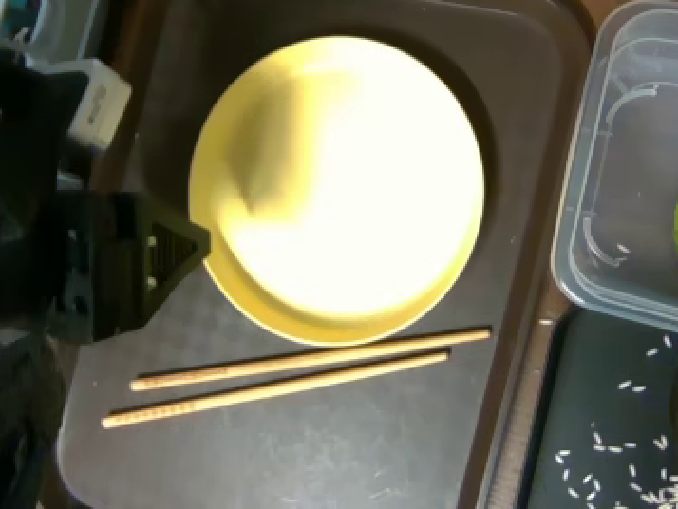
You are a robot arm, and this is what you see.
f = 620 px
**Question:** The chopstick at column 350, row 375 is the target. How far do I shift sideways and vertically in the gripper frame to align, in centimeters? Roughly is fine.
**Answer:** left by 1, then down by 20

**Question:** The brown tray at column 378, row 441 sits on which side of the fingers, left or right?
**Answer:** right

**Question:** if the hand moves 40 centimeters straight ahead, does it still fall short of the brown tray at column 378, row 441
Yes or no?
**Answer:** No.

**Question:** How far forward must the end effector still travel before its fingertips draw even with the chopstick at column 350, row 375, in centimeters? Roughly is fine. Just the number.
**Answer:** 22

